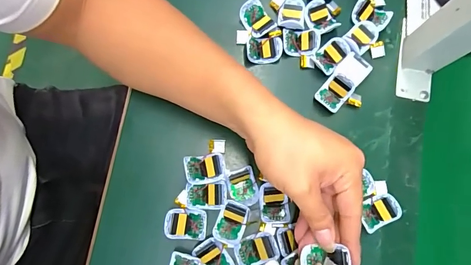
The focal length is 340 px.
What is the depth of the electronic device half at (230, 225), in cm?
35.4
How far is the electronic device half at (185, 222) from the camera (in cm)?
35.2
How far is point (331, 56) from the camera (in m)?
0.38
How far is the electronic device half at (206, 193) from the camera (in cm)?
36.0
